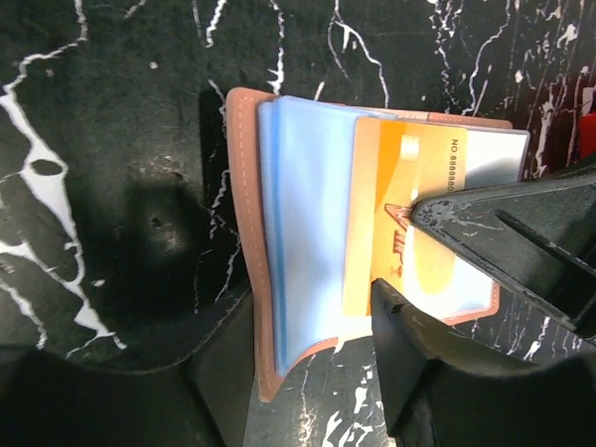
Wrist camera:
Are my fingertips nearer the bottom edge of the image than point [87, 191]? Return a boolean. True.
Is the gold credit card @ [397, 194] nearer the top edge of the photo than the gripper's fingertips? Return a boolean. True.
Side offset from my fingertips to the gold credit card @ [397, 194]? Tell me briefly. I'd say 1.4 in right.
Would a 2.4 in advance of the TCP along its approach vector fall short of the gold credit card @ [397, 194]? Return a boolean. False
